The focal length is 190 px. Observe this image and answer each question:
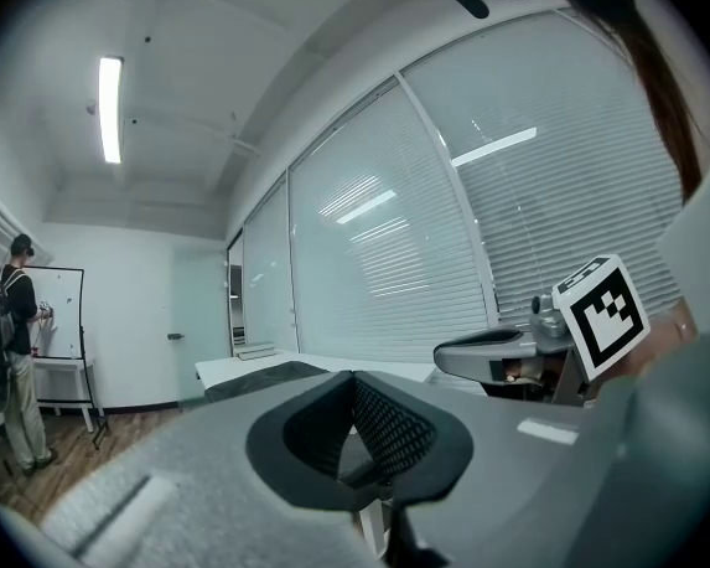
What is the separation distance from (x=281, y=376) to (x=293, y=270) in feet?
2.95

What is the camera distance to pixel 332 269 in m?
1.02

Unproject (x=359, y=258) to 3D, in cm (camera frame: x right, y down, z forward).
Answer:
(2.4, -12.4, 89.8)

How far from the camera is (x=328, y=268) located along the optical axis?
40.90 inches

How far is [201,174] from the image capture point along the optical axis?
217.8 cm

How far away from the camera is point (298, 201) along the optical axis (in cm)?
130.1

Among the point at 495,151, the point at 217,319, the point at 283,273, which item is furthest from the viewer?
the point at 217,319

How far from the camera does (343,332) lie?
0.95m

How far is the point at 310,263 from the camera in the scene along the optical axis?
1.15 meters

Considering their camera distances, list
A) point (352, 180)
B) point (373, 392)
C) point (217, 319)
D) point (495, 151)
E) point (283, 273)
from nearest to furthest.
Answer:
point (373, 392) < point (495, 151) < point (352, 180) < point (283, 273) < point (217, 319)

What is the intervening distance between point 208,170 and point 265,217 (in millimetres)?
1795

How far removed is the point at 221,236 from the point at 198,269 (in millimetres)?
683

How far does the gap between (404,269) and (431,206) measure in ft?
0.90

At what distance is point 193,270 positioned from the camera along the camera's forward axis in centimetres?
226.9

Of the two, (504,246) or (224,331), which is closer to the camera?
(504,246)

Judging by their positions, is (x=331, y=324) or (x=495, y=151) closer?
(x=495, y=151)

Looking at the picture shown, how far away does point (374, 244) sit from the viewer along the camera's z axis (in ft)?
2.77

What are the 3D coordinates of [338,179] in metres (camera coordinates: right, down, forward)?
(-0.095, -0.623, 1.020)

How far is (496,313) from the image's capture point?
50.0 cm

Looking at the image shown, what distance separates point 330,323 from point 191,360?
2506 millimetres

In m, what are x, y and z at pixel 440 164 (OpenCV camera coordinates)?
(0.346, -0.483, 0.639)

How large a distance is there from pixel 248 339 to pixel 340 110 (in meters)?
2.31

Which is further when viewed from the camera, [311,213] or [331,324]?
[311,213]
